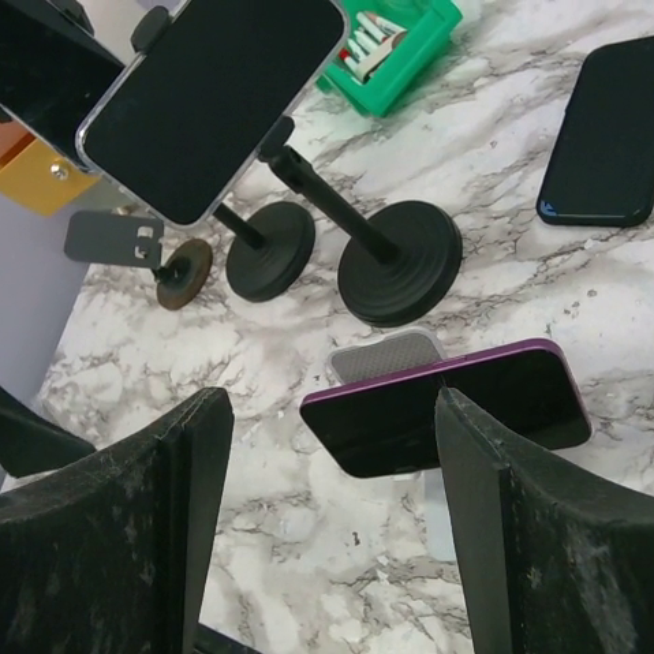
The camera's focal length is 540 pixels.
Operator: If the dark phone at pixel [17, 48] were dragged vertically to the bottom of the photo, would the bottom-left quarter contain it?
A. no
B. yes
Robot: B. yes
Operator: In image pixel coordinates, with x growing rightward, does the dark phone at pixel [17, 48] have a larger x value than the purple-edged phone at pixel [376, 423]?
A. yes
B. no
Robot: B. no
